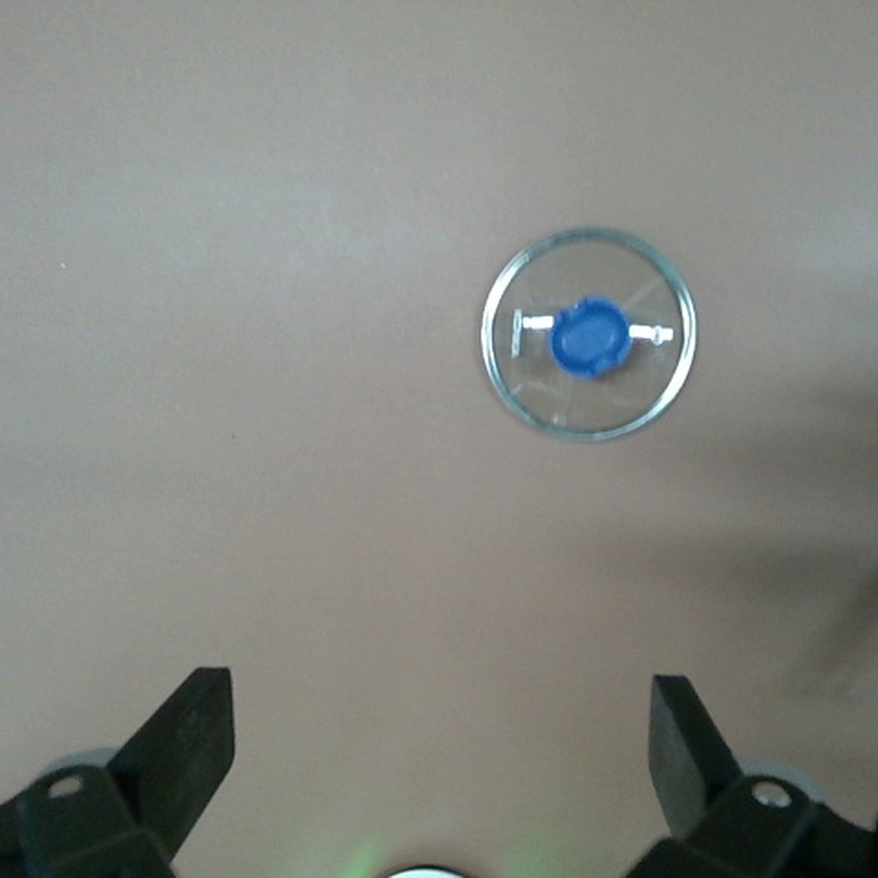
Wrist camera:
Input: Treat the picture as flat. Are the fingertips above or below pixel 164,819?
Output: In the picture, the fingertips are above pixel 164,819.
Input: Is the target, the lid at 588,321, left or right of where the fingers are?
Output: The lid at 588,321? right.
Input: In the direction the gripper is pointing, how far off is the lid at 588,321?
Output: Around 0.381 m to go.
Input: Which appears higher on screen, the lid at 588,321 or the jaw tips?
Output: In the photo, the lid at 588,321 appears higher than the jaw tips.
